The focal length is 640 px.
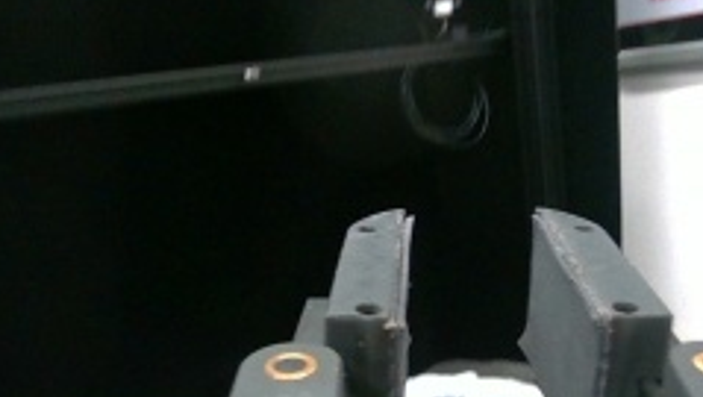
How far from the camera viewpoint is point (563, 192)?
1551mm

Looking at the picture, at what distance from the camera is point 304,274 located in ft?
4.595

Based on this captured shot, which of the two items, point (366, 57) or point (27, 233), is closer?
point (27, 233)

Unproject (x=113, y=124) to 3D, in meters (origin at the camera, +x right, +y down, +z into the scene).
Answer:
(-0.414, -0.127, 1.175)

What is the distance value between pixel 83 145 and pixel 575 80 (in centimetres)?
105.1

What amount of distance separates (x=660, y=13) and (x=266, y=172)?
3.334 ft

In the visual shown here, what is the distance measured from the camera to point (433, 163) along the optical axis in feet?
5.082

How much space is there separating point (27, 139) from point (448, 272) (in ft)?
3.161

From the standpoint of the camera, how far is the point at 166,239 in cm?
124.3

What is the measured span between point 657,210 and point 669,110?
0.271 metres

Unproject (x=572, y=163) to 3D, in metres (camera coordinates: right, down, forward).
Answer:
(0.543, -0.086, 1.526)

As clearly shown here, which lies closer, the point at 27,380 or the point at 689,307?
the point at 27,380

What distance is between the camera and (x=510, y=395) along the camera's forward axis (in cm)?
24.7

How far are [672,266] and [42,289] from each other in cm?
146.8

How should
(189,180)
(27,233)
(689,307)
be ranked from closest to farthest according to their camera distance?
1. (27,233)
2. (189,180)
3. (689,307)

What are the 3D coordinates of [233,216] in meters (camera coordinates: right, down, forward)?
(-0.230, 0.037, 1.306)

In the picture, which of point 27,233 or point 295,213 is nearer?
point 27,233

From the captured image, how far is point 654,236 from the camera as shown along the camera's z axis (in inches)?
65.32

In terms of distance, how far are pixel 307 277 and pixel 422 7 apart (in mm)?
663

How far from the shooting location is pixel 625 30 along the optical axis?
159.1 cm

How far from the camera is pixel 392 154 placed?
1.489m

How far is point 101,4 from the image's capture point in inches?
45.25

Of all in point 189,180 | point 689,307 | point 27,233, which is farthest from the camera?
point 689,307
